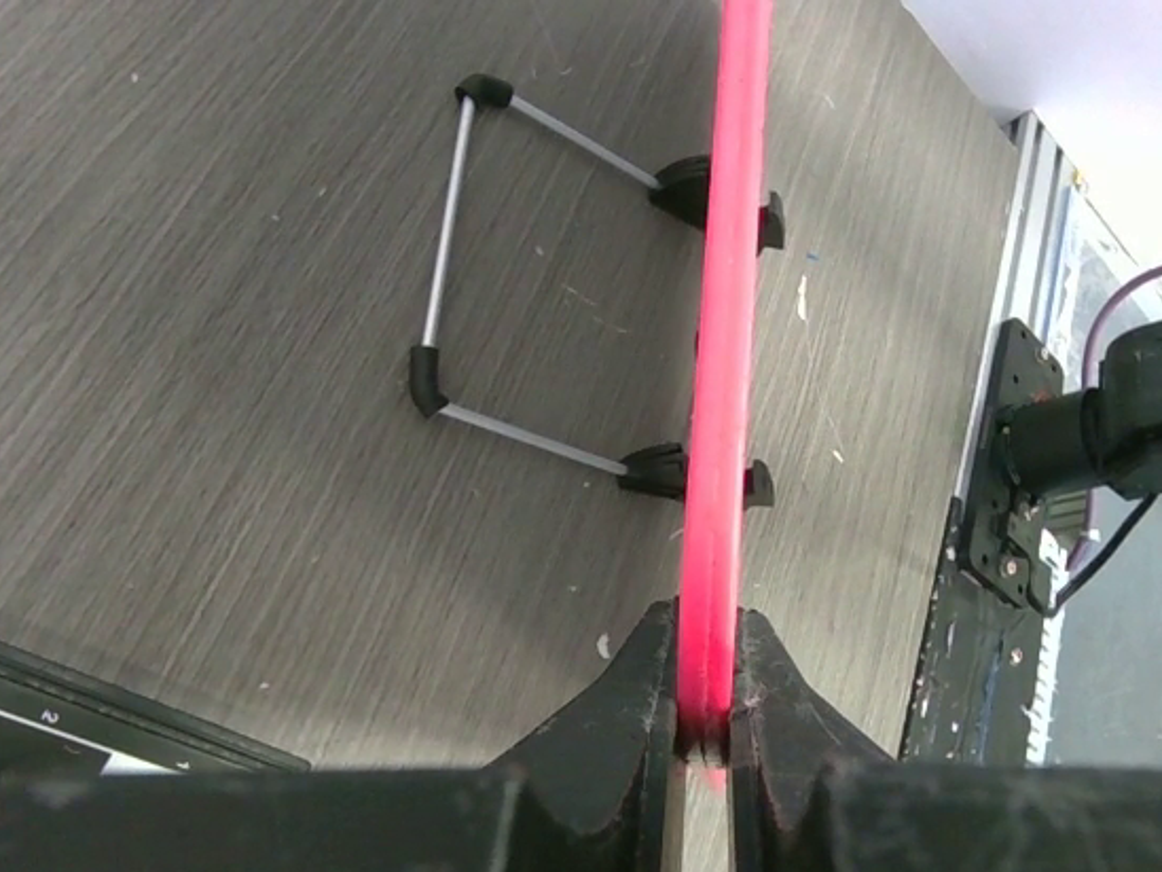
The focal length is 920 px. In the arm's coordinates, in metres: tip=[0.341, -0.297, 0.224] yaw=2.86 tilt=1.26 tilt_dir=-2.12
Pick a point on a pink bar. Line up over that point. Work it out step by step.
Pink bar: at (739, 121)
Going straight down, the gripper lands at: (320, 707)
Error right in the picture ≈ -0.028 m, after correcting for the viewing angle (in raw pixels, the point is right of the landing spot)
Error up in the picture ≈ 0.054 m
Picture right, in the arm's axes = (cos(yaw), sin(yaw)) = (cos(2.86), sin(2.86)) = (-0.961, 0.278)
Picture up, in the arm's axes = (-sin(yaw), cos(yaw)) = (-0.278, -0.961)
Move = error right × picture right + error up × picture up = -0.028 × (-0.961, 0.278) + 0.054 × (-0.278, -0.961) = (0.012, -0.060) m
Target = tip + move = (0.341, -0.297) + (0.012, -0.060) = (0.353, -0.357) m
Distance to move = √(0.012² + (-0.060)²) = 0.061 m
Lined up already (within 0.02 m)? 0.061 ≥ 0.02, so no
